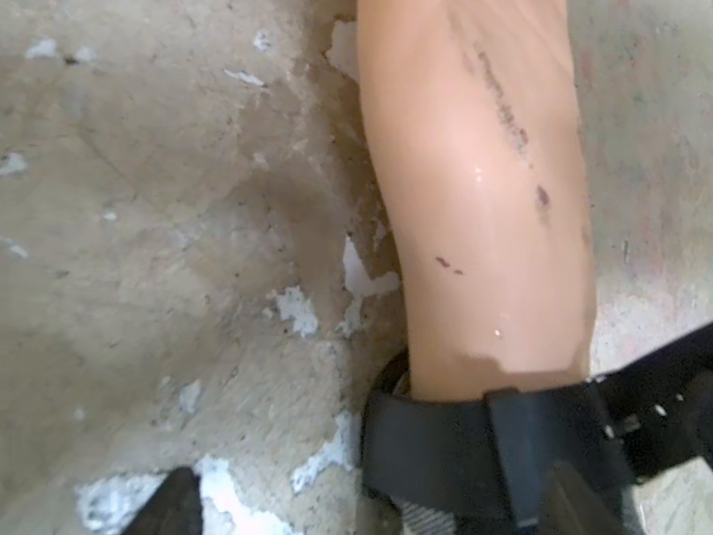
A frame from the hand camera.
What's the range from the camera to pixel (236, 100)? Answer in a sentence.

The camera is 13.0cm from pixel (236, 100).

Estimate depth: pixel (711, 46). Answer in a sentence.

Pixel (711, 46) sits about 31.1cm away.

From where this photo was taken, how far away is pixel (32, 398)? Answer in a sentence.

It's about 11.0cm away.

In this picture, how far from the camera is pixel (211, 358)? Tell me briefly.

Close to 13.1cm.

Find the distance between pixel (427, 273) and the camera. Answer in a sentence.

It's roughly 13.3cm from the lens.

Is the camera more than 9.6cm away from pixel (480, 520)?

Yes

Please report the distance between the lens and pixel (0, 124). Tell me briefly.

About 10.3cm from the camera.

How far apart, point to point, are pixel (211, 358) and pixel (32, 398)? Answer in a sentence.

They're about 3.3cm apart.

